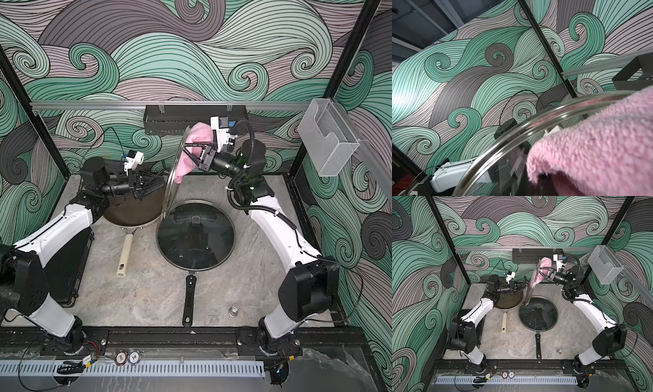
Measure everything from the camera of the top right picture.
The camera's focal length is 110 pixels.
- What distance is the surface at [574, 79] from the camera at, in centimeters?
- 69.1 centimeters or so.
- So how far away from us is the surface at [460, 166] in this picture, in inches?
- Its depth is about 14.0 inches.
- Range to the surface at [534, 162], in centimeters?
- It's 7.2 centimeters away.
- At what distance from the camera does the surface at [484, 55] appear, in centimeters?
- Roughly 70.1 centimeters.
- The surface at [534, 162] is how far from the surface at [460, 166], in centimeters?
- I'd say 37.8 centimeters.
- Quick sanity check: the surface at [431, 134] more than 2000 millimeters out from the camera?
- no
